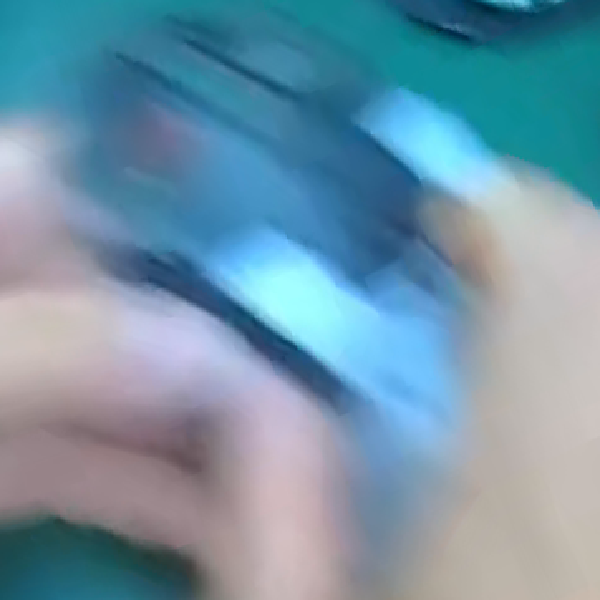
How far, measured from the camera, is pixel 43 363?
167 millimetres

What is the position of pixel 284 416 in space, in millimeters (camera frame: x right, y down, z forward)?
(-2, 17, 175)

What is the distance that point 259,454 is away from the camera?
6.80 inches

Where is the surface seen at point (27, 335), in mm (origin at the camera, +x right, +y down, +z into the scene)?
(-39, 5, 167)

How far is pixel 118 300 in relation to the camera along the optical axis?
6.82 inches

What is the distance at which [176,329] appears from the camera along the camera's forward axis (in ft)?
0.576

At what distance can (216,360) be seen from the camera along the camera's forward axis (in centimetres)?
17.6

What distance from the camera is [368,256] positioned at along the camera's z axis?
7.00 inches

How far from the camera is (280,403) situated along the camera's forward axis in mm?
176

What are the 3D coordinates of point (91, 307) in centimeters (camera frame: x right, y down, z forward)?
(-3.1, 0.1, 17.1)

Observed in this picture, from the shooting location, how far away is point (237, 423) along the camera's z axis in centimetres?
17.3

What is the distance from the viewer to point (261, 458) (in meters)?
0.173
